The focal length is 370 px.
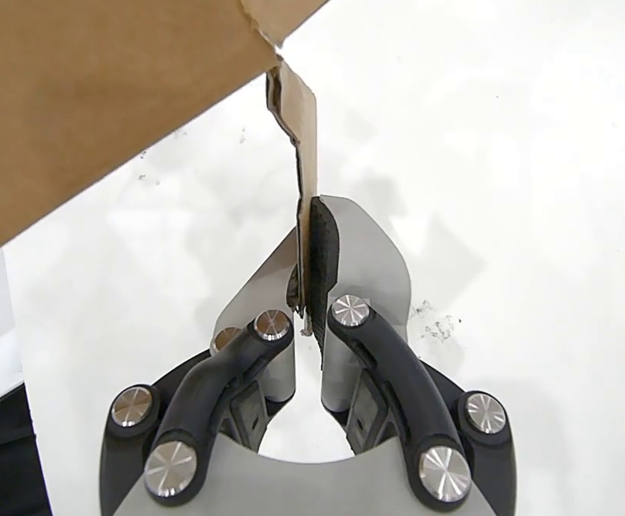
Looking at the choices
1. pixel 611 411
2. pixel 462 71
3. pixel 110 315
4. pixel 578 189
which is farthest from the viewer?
pixel 110 315

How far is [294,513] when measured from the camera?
0.060 meters

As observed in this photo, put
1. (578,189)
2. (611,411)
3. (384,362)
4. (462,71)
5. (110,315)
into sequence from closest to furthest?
(384,362)
(611,411)
(578,189)
(462,71)
(110,315)

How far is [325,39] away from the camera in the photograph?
11.16 inches

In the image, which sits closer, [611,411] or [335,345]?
[335,345]

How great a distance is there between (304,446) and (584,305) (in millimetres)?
172

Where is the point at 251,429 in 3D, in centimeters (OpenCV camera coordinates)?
(-1.4, 3.6, 8.3)

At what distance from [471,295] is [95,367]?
0.258 metres

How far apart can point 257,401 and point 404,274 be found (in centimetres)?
4.3

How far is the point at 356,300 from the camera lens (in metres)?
0.082

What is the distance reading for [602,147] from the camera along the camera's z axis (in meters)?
0.207

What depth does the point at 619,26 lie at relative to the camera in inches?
8.54

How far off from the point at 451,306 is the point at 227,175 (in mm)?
183

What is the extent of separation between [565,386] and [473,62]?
0.209 m

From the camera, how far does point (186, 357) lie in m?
0.256

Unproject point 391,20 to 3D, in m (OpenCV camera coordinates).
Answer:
(0.057, -0.183, 0.269)

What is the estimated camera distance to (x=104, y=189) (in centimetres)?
31.4

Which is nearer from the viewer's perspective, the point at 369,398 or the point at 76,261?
the point at 369,398

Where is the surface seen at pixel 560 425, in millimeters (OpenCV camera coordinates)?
(122, 85, 187)

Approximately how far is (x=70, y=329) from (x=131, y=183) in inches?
4.71

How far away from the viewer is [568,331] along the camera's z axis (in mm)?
194

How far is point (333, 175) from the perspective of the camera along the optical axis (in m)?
0.255
